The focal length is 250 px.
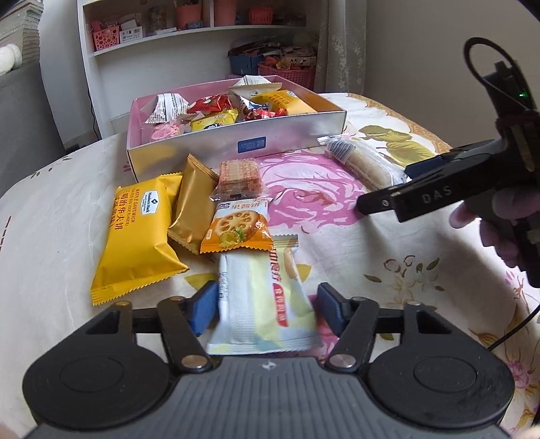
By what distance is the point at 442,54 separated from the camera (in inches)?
22.15

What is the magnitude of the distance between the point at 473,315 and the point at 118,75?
131.2cm

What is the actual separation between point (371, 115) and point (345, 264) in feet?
1.141

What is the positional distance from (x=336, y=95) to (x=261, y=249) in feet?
1.510

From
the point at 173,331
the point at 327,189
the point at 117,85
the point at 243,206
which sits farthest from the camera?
the point at 117,85

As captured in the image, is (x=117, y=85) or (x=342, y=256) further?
(x=117, y=85)

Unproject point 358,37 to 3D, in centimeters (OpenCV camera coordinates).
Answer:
(35.4, -75.4, 72.5)

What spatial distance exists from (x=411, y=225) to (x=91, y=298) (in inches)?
10.97

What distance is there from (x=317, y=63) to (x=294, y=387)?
1.049 m

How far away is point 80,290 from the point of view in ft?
0.504

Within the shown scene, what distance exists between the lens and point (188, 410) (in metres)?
0.042

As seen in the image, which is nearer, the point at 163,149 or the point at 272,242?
the point at 272,242

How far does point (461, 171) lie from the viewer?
12.8 cm

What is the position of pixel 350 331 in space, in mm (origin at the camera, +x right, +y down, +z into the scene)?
(27, 34, 75)

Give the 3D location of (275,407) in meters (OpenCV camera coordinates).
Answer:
(0.002, 0.039, 0.045)

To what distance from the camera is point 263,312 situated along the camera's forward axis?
0.439ft

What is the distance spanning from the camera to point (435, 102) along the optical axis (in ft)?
2.296

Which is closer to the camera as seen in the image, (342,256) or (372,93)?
(342,256)

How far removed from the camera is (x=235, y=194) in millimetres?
214

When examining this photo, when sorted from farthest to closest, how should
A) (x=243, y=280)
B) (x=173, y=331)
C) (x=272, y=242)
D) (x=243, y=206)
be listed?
(x=243, y=206), (x=272, y=242), (x=243, y=280), (x=173, y=331)

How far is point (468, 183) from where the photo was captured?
127 mm

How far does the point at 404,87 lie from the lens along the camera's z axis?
2.560 feet

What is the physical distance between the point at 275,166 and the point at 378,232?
0.410ft
